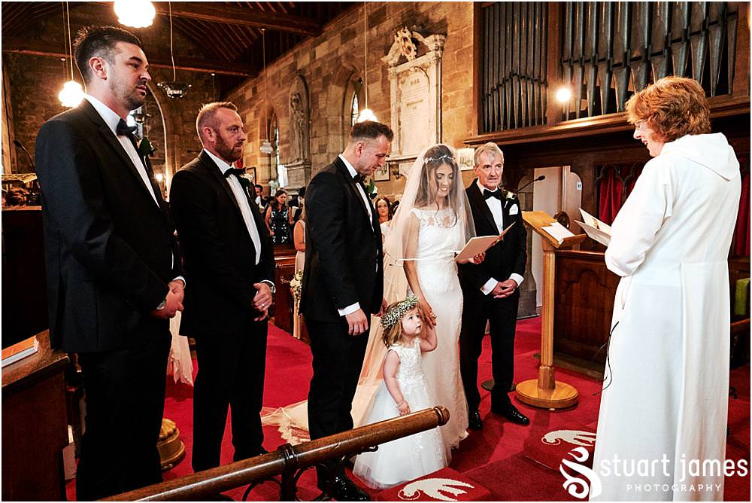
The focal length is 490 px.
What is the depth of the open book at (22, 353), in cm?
145.0
